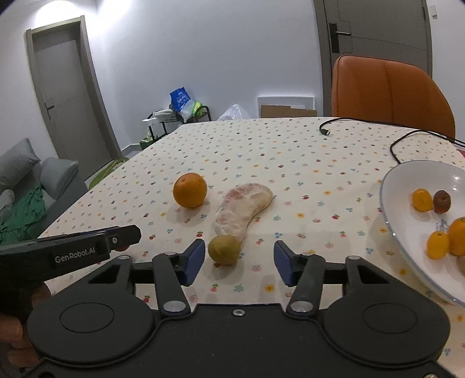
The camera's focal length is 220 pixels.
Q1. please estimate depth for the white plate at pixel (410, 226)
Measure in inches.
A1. Approximately 6.6in

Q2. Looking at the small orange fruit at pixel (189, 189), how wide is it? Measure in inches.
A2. Approximately 1.6in

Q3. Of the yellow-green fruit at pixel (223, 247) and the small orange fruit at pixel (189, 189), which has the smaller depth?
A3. The yellow-green fruit

